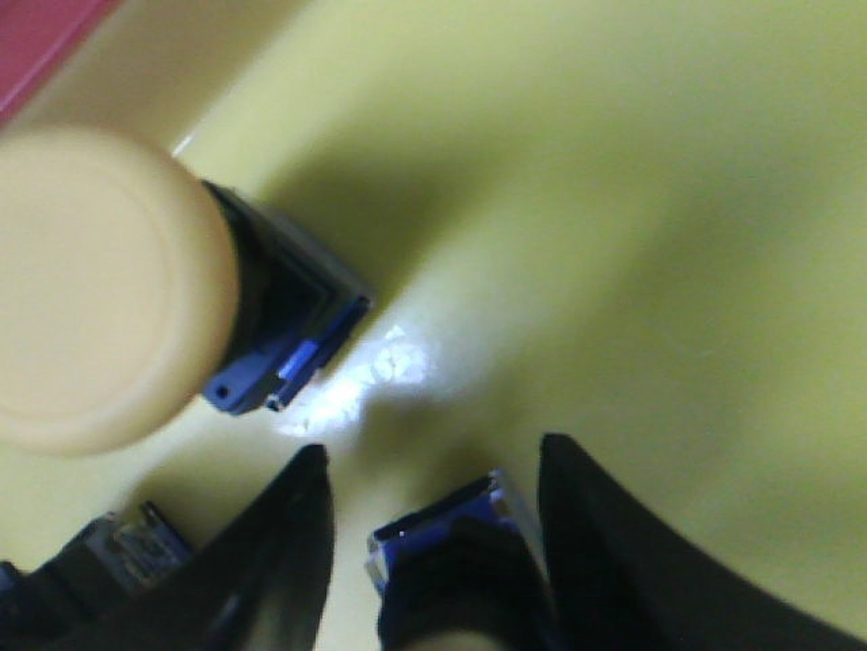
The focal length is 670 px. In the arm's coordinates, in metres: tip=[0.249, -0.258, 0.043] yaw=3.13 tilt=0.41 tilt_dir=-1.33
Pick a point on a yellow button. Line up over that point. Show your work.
Yellow button: pixel (442, 577)
Spot straight below the gripper: (460, 460)
Error right in the image: about 0.000 m
Error up in the image: about -0.012 m
Image right, in the arm's axes = (cos(yaw), sin(yaw)) = (cos(3.13), sin(3.13)) = (-1.000, 0.012)
Image up, in the arm's axes = (-sin(yaw), cos(yaw)) = (-0.012, -1.000)
Move = error right * image right + error up * image up = 0.000 * (-1.000, 0.012) + (-0.012) * (-0.012, -1.000) = (0.000, 0.012) m
Target = tip + move = (0.249, -0.258) + (0.000, 0.012) = (0.249, -0.246) m
Length of the move = sqrt(0.000^2 + 0.012^2) = 0.012 m
Lined up already (within 0.02 m)? 0.012 < 0.02, so yes
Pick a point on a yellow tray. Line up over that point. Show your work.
Yellow tray: pixel (649, 204)
Spot straight below the gripper: (460, 460)
Error right in the image: about 0.041 m
Error up in the image: about 0.054 m
Image right, in the arm's axes = (cos(yaw), sin(yaw)) = (cos(3.13), sin(3.13)) = (-1.000, 0.012)
Image up, in the arm's axes = (-sin(yaw), cos(yaw)) = (-0.012, -1.000)
Move = error right * image right + error up * image up = 0.041 * (-1.000, 0.012) + 0.054 * (-0.012, -1.000) = (-0.042, -0.054) m
Target = tip + move = (0.249, -0.258) + (-0.042, -0.054) = (0.207, -0.312) m
Length of the move = sqrt((-0.042)^2 + (-0.054)^2) = 0.068 m
Lined up already (within 0.02 m)? 0.068 >= 0.02, so no
